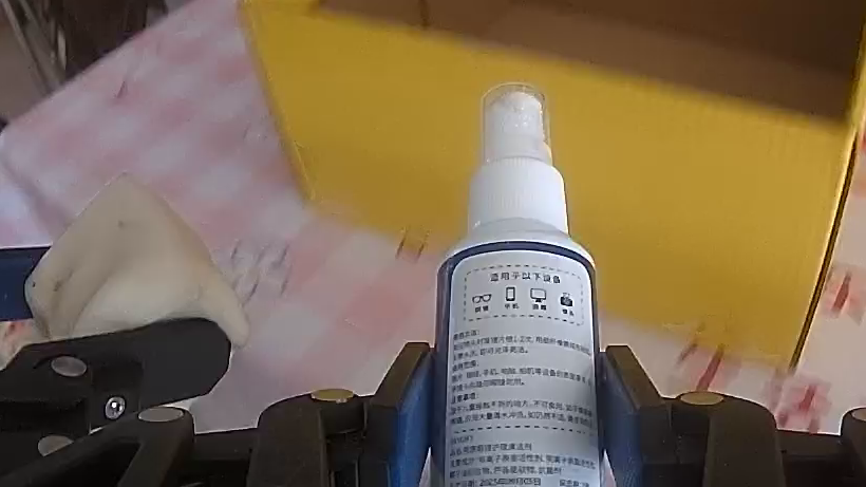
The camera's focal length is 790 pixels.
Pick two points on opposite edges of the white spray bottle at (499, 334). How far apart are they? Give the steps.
True span ≈ 2.8 cm
Edge pixels: (437, 337), (595, 330)
Span in the image = √((595 - 437)² + (337 - 330)²) = 158 px
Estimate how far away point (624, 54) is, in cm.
44.7
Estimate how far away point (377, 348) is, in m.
0.312
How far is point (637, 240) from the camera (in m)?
0.270
